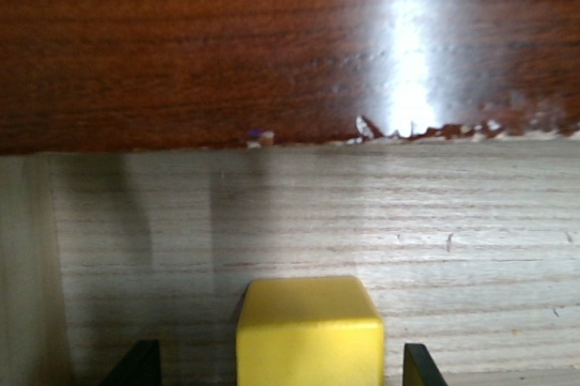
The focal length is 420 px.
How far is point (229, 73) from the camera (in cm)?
8.7
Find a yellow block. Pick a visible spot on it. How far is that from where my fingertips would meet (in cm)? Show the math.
Where the fingertips would meet: pixel (285, 353), depth ~ 16.4 cm
Yellow block: pixel (308, 332), depth ~ 13.4 cm
Ahead = object depth - fingertip depth = 13.4 - 16.4 = -3.0 cm
Right of the fingertips ~ 0.9 cm
Down from the fingertips ~ -1.8 cm
Total distance = sqrt(ahead**2 + right**2 + down**2) = sqrt((-3.0)**2 + 0.9**2 + (-1.8)**2) = 3.6 cm
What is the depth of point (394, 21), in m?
0.087
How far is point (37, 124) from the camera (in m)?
0.086
